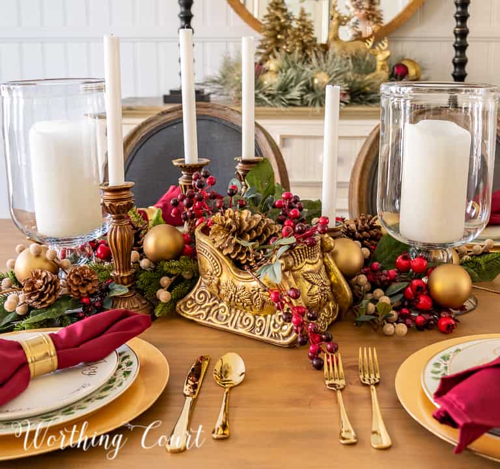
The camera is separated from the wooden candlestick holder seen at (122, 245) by 150.1 cm.
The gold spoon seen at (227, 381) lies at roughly 128.9 cm from the camera.
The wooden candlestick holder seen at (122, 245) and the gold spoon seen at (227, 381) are 32.8 cm apart.
